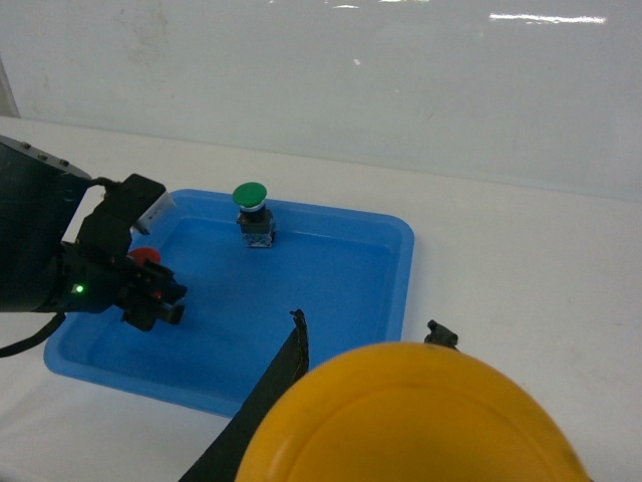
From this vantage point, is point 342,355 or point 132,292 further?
point 132,292

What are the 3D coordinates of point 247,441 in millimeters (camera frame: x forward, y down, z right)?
(77, 37, -15)

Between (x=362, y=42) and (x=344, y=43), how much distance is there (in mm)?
25

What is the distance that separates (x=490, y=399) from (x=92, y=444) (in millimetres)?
386

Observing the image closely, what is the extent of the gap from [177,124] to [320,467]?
714mm

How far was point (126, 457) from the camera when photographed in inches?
13.20

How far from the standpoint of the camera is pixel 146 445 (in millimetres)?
341

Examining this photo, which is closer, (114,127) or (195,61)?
(195,61)

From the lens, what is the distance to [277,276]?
45.4cm

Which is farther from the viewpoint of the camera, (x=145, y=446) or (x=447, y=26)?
(x=447, y=26)

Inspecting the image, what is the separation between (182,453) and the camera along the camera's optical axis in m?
0.335

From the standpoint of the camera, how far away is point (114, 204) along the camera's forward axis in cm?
33.5

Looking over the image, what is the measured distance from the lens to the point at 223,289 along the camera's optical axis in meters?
0.446

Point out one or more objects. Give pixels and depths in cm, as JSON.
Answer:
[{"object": "yellow button", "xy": [421, 423], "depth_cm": 6.6}]

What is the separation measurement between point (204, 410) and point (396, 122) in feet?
1.461

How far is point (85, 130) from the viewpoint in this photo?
71.1 cm

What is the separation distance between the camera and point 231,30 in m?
0.577

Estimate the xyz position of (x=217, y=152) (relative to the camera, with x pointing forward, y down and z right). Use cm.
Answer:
(63.9, -15.5, -17.4)
